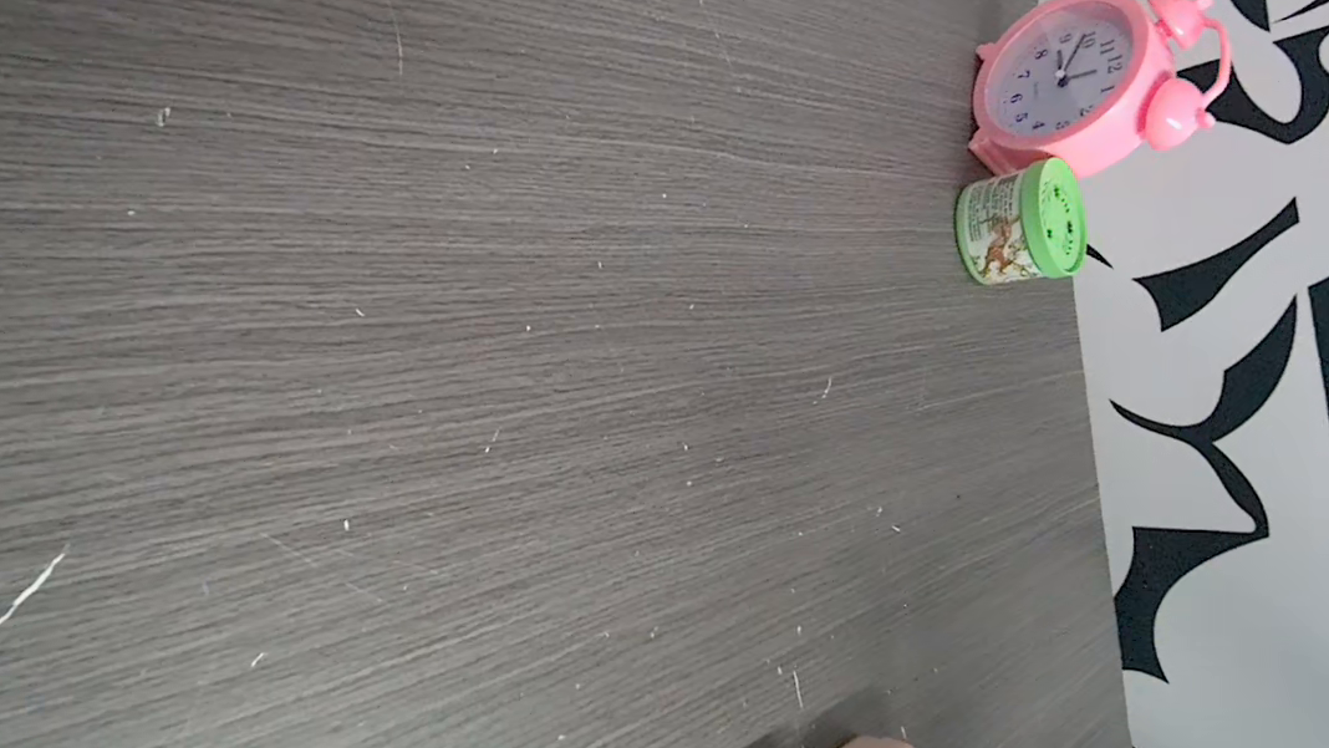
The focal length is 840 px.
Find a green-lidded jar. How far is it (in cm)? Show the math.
Pixel: (1016, 213)
Edges: (955, 229), (1084, 214)
Apparent size = √((1084 − 955)² + (229 − 214)²) = 130 px
True size ≈ 7.8 cm
Depth = focal length × true size ÷ apparent size = 840 × 7.8 ÷ 130 = 50.4 cm
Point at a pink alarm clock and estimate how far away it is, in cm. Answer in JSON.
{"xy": [1081, 93], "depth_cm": 50.7}
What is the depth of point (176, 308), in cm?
23.5
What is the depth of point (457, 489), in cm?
28.7
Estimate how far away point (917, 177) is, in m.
0.510
